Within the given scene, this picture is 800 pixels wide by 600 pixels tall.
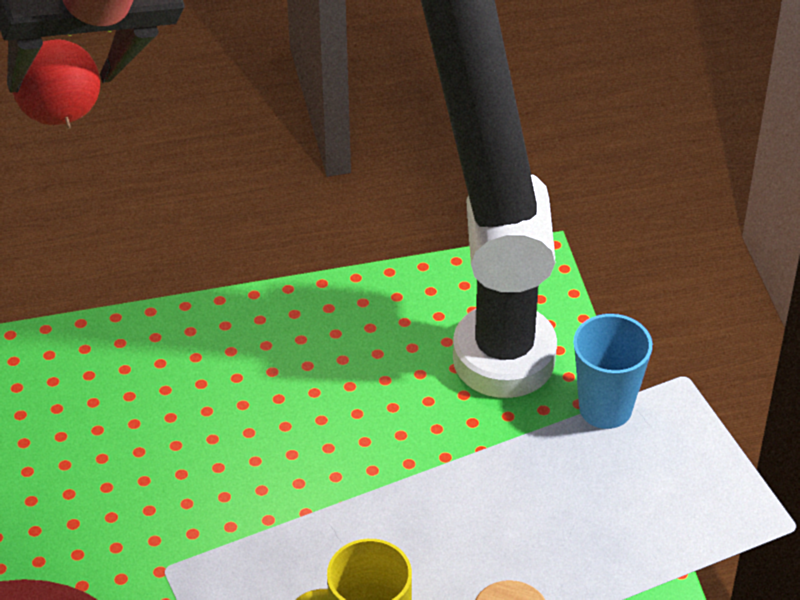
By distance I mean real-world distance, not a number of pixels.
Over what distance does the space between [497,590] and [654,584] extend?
20.2 centimetres

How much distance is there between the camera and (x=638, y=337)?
1.95 metres

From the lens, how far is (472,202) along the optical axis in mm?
1856

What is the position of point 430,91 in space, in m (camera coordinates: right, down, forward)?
(0.053, -0.362, 3.563)

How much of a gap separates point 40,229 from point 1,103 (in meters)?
0.32

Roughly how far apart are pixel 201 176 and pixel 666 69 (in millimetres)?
842

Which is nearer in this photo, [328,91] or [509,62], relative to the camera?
[328,91]

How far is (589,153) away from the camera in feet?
11.34

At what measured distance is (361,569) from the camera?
1.80 meters

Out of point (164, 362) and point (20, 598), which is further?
point (164, 362)

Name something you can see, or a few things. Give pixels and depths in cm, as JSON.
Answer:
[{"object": "cup", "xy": [610, 368], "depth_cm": 199.0}]

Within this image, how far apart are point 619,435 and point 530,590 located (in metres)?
0.29

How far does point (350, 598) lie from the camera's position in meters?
1.82

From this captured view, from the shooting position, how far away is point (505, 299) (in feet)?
6.32

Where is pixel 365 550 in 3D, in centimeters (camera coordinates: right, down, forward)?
(-3.0, 21.7, 177.6)

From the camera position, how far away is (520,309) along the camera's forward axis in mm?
1941

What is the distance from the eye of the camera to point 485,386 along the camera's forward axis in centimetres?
199.5

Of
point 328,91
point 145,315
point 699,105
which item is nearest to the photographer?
point 145,315
